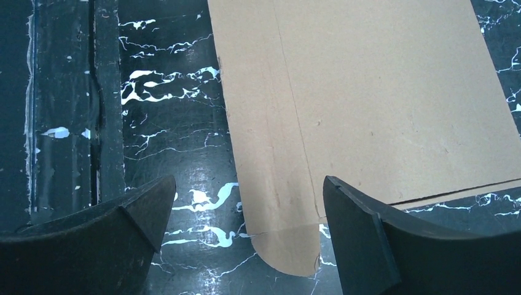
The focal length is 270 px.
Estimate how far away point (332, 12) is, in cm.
24.5
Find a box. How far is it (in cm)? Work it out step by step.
Position in the image: (381, 92)
Opposite edges: (231, 142), (503, 94)
Size in the image = √((503 − 231)² + (142 − 94)²) = 276 px
Actual size ≈ 24.0 cm
Depth = focal length × actual size ÷ size in the image = 270 × 24.0 ÷ 276 = 23.5 cm
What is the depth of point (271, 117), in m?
0.228
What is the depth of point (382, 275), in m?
0.079
